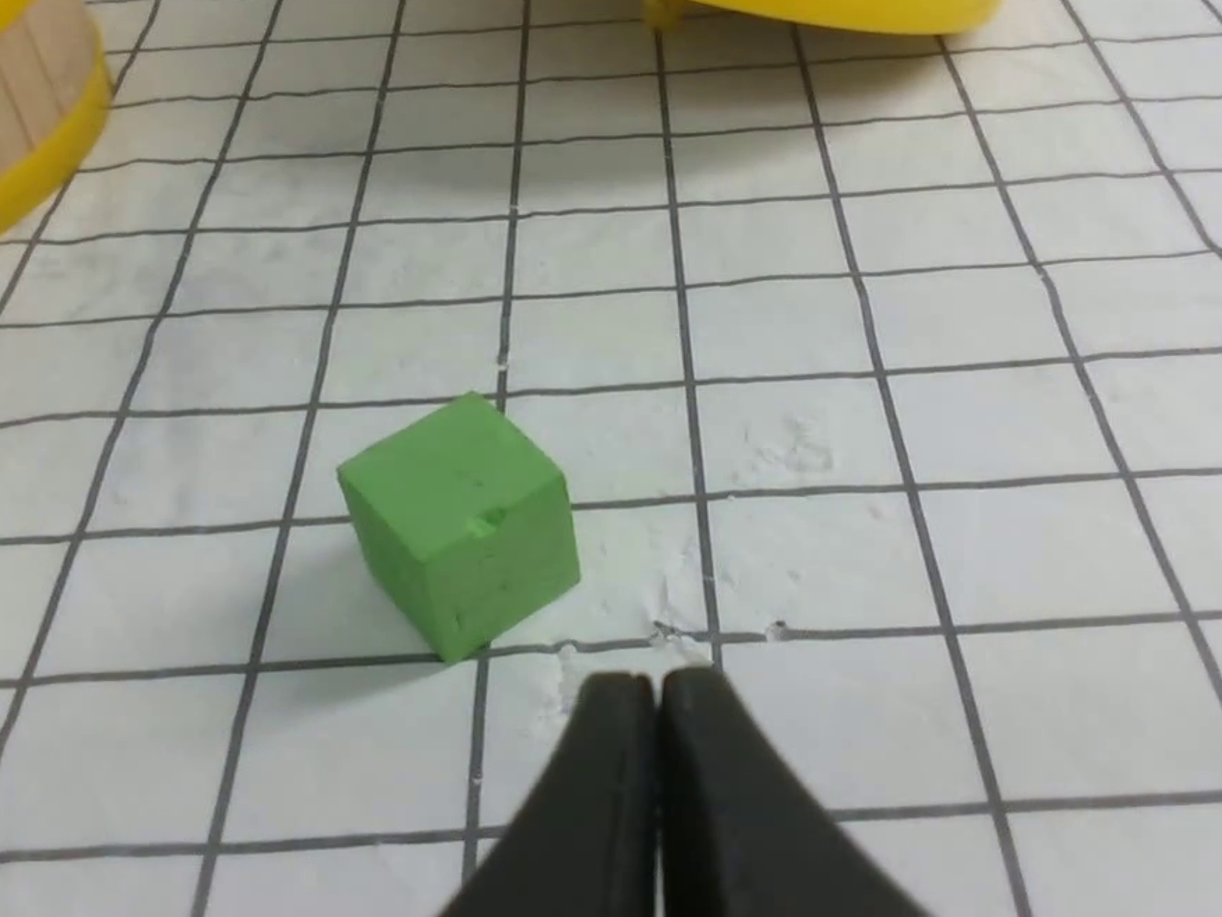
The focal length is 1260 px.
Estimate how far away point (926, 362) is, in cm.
30.0
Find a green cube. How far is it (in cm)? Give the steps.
Pixel: (452, 486)
Edges: (406, 428), (527, 616)
Apparent size = sqrt((527 - 406)^2 + (616 - 428)^2) = 224 px
Real size ≈ 4.4 cm
Distance from the camera = focal length * real size / apparent size = 1260 * 4.4 / 224 = 24.8 cm
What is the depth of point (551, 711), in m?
0.239
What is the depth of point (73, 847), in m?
0.227
